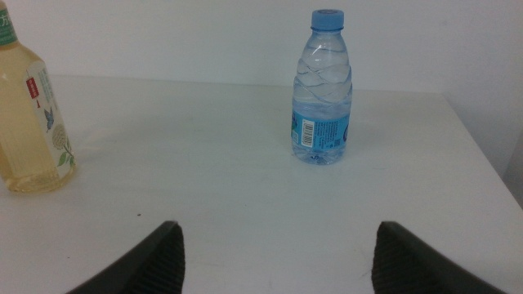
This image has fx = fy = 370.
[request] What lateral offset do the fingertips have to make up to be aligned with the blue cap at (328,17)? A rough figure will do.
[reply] right 0.05 metres
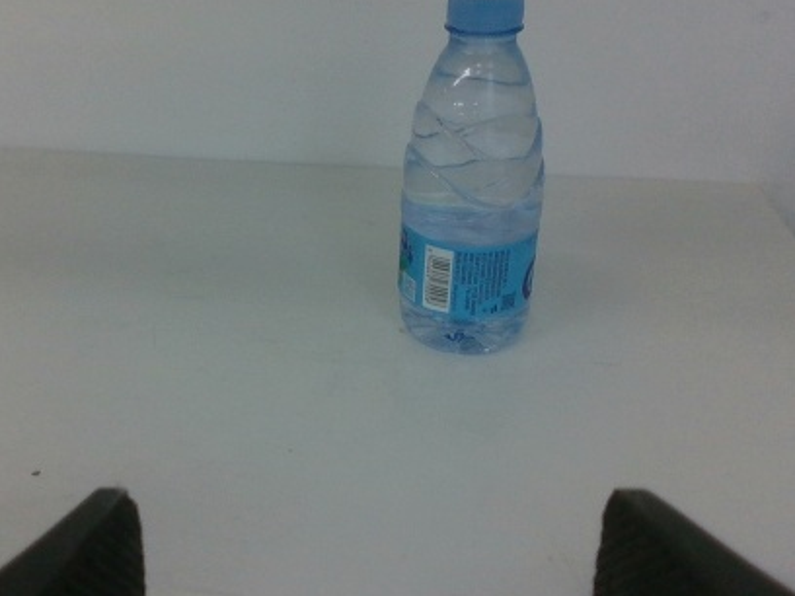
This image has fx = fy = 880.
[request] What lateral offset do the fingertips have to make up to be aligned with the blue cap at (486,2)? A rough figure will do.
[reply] right 0.05 metres
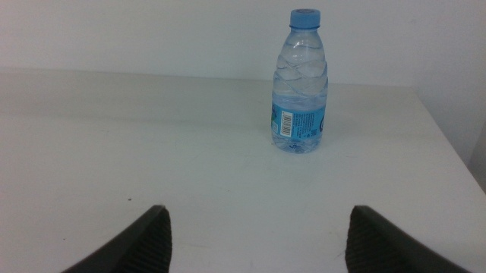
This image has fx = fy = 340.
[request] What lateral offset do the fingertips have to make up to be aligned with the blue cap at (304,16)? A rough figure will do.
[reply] right 0.05 metres
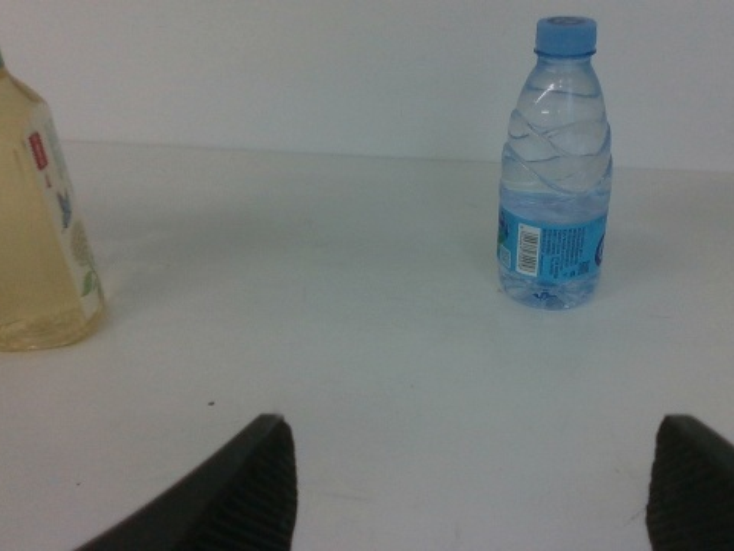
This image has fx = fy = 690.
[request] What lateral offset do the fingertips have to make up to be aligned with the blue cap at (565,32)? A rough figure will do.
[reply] right 0.05 metres
